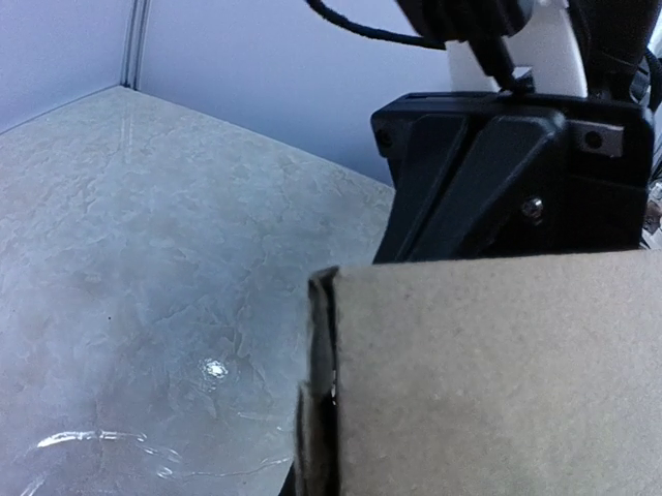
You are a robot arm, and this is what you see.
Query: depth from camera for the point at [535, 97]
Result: The point at [535, 97] is at a depth of 9.5 cm.
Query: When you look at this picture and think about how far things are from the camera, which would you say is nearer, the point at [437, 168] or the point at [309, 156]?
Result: Between the point at [437, 168] and the point at [309, 156], the one more in the foreground is the point at [437, 168].
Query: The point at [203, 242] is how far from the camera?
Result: Looking through the camera, the point at [203, 242] is about 35.5 cm away.
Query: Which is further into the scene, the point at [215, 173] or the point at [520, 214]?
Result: Comparing the point at [215, 173] with the point at [520, 214], the object at greater depth is the point at [215, 173].
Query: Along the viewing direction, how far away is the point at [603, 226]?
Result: The camera is separated from the point at [603, 226] by 9.0 cm.
